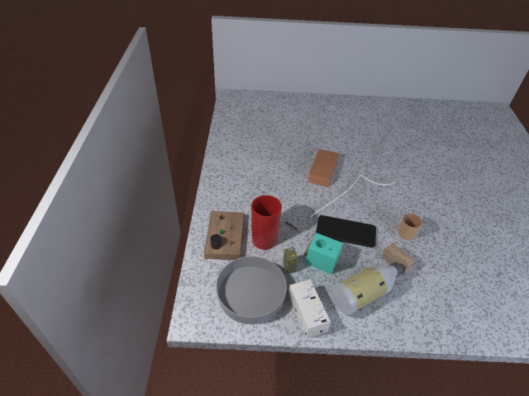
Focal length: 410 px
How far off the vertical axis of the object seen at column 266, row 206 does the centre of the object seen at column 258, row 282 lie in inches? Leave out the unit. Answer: 5.9
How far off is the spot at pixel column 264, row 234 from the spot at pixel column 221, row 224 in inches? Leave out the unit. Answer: 4.8
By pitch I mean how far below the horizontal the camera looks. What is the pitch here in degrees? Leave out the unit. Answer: 46
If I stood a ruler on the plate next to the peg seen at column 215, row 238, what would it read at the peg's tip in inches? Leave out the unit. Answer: 0.9
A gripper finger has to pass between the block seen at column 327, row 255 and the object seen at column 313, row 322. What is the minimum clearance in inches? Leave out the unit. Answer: 2.4
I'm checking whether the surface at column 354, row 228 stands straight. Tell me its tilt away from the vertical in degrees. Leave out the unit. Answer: 90
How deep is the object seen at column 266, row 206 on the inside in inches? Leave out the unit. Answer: 4.5
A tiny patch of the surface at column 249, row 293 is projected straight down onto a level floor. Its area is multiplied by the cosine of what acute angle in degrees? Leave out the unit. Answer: 0
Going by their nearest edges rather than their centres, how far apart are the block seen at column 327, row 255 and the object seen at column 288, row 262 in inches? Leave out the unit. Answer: 1.1
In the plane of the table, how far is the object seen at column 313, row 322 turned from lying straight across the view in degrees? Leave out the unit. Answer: 71
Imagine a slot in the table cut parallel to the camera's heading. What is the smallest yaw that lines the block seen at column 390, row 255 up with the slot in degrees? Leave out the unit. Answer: 41
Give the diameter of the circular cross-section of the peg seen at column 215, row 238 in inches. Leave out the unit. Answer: 1.0
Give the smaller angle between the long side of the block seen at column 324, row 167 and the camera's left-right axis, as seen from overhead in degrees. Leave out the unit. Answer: 72
